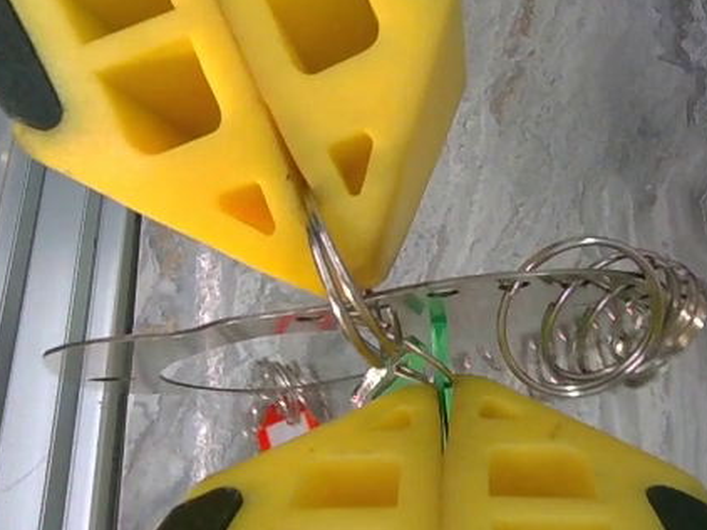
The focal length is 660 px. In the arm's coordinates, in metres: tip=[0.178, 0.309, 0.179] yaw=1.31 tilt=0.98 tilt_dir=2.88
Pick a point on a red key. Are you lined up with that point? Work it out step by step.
Red key: pixel (280, 421)
Where the gripper would land if lowered straight down: (443, 501)
Error right in the picture ~ -0.061 m
Error up in the picture ~ 0.028 m
Picture right, in the arm's axes = (cos(yaw), sin(yaw)) = (cos(1.31), sin(1.31)) = (0.258, 0.966)
Picture up, in the arm's axes = (-sin(yaw), cos(yaw)) = (-0.966, 0.258)
Move = error right * picture right + error up * picture up = -0.061 * (0.258, 0.966) + 0.028 * (-0.966, 0.258) = (-0.043, -0.052) m
Target = tip + move = (0.178, 0.309) + (-0.043, -0.052) = (0.135, 0.257) m
Distance to move = sqrt((-0.043)**2 + (-0.052)**2) = 0.067 m
Lined up (within 0.02 m)? 0.067 >= 0.02, so no
